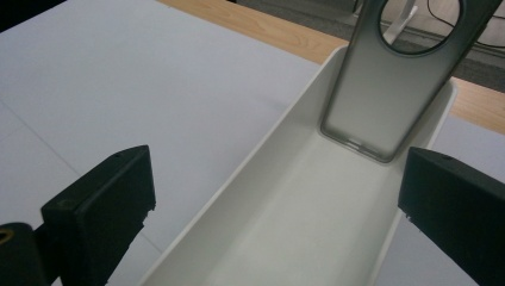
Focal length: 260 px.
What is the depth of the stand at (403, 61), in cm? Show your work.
True span ~ 8.2 cm
Edge pixels: (355, 29), (441, 86)
Apparent span = sqrt((441 - 355)**2 + (86 - 29)**2) = 103 px
Distance from the camera = focal length * true span / apparent span = 260 * 8.2 / 103 = 20.7 cm
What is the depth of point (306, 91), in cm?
20.6
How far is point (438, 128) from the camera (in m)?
0.175
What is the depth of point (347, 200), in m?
0.246
